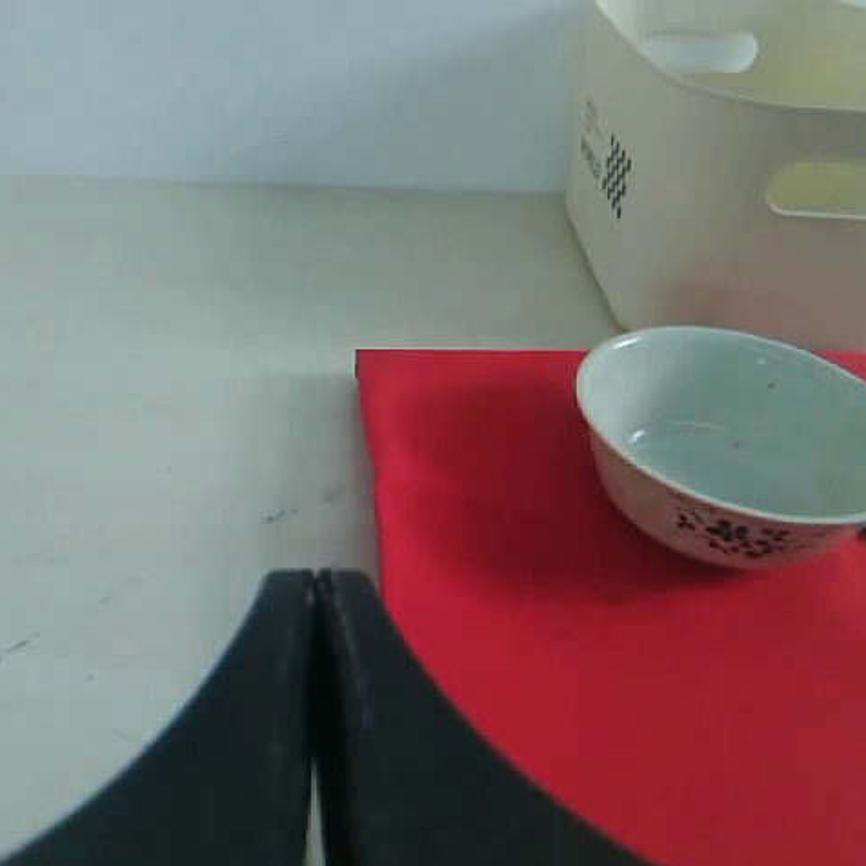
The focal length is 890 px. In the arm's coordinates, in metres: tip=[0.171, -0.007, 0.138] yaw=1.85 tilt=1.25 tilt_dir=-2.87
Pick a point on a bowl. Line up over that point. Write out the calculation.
Bowl: at (739, 443)
Spot straight below the gripper: below the image
Error right in the image ≈ 0.192 m
Error up in the image ≈ 0.222 m
Image right, in the arm's axes = (cos(yaw), sin(yaw)) = (cos(1.85), sin(1.85)) = (-0.276, 0.961)
Image up, in the arm's axes = (-sin(yaw), cos(yaw)) = (-0.961, -0.276)
Move = error right * image right + error up * image up = 0.192 * (-0.276, 0.961) + 0.222 * (-0.961, -0.276) = (-0.266, 0.123) m
New position = tip + move = (0.171, -0.007) + (-0.266, 0.123) = (-0.095, 0.116) m
Length of the move = sqrt((-0.266)^2 + 0.123^2) = 0.293 m
Lined up before the move (within 0.02 m)? 0.293 >= 0.02, so no
